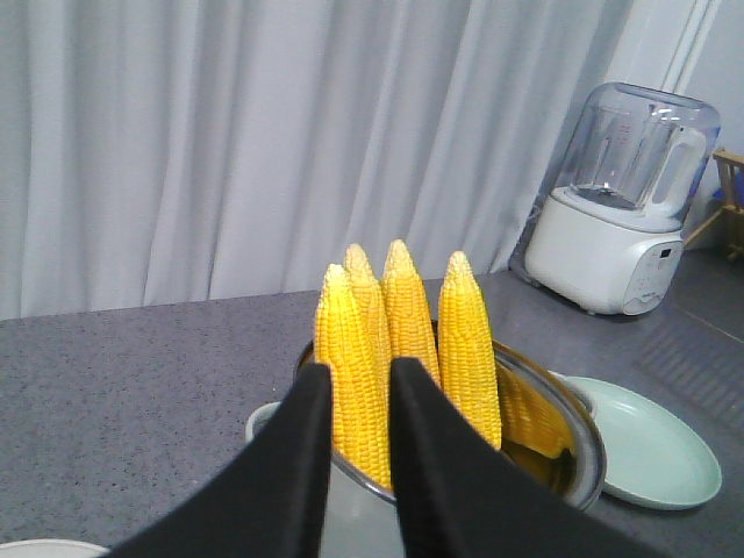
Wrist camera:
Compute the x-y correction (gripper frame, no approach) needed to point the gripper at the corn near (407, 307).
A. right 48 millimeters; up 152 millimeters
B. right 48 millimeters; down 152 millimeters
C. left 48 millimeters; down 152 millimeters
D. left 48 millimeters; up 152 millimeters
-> B. right 48 millimeters; down 152 millimeters
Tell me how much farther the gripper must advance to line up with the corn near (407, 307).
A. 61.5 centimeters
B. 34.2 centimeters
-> B. 34.2 centimeters
